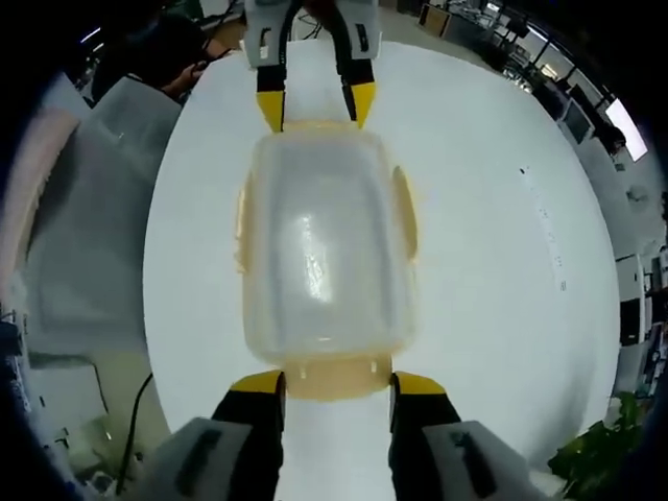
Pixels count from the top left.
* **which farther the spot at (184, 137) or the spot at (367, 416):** The spot at (184, 137).
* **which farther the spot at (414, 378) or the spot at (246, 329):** The spot at (246, 329).
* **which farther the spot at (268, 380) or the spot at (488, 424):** The spot at (488, 424).
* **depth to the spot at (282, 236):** 0.20 metres.
